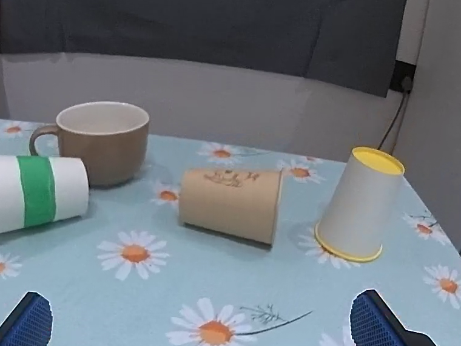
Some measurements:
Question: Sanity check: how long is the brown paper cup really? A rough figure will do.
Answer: About 87 mm.

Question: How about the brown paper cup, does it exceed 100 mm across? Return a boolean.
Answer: False

